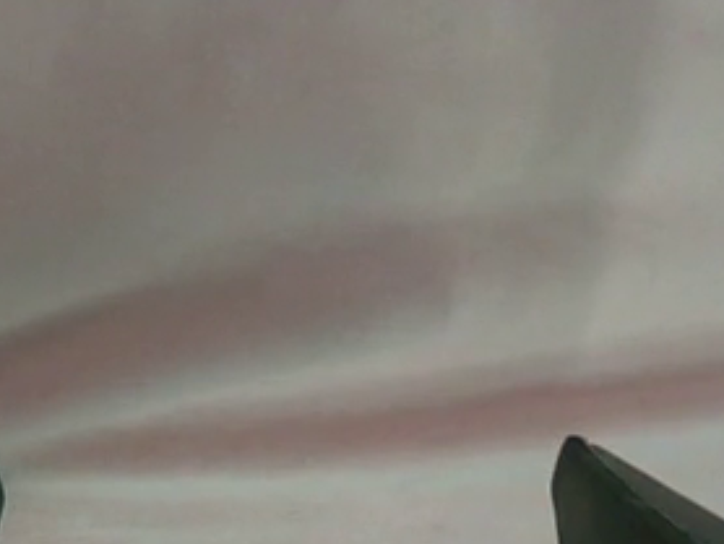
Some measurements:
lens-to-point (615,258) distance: 7.4 inches.
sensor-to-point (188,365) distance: 6.1 inches.
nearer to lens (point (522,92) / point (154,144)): Point (154,144).
